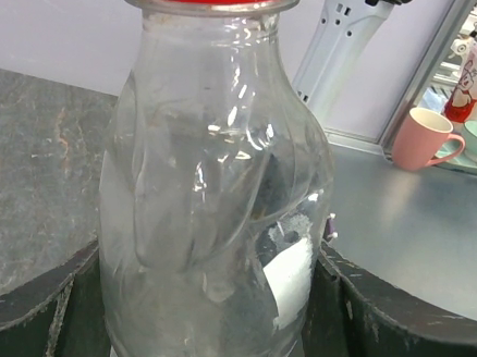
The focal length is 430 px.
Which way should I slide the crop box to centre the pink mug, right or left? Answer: Right.
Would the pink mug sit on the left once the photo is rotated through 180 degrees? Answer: Yes.
